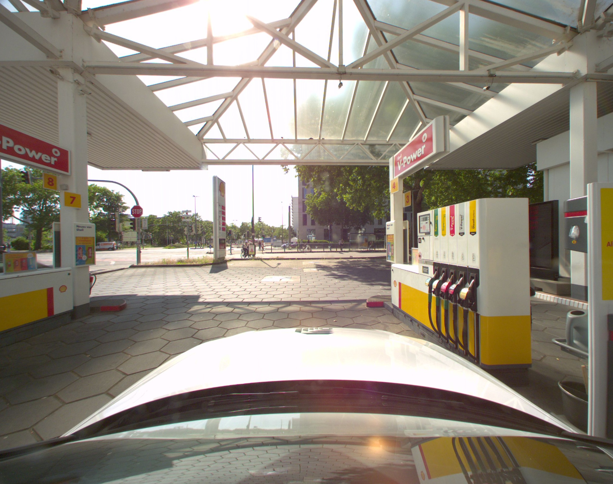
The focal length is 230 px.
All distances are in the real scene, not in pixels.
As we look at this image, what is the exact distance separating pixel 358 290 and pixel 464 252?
4.72 metres

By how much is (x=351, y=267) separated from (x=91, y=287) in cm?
1072

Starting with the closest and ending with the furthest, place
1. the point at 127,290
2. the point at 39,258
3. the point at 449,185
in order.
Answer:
1. the point at 39,258
2. the point at 127,290
3. the point at 449,185

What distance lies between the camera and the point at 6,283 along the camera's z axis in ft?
11.1

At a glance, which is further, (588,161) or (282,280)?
(282,280)

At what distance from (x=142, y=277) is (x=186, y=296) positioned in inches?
218

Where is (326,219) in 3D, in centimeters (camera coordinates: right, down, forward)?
(411, -520, 5811)

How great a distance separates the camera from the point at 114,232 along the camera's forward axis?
5543cm

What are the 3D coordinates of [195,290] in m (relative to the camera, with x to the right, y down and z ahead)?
(-3.62, 1.53, 7.18)

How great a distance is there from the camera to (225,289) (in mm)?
7205

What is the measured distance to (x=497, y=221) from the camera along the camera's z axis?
242 centimetres

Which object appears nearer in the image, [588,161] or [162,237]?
[588,161]

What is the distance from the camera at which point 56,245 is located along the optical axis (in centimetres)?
452

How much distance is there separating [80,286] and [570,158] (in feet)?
36.1

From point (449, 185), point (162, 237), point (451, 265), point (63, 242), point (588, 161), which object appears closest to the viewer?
point (451, 265)

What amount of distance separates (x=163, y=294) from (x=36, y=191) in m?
60.4

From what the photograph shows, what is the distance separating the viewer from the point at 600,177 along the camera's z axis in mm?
5495

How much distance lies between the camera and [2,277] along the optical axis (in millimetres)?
3334

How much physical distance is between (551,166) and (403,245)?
5496 millimetres

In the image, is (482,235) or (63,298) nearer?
(482,235)

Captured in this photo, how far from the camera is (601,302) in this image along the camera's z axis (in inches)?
192

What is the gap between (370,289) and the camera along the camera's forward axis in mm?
7161

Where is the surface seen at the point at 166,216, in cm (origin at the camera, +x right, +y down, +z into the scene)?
(-4912, -816, 7786)
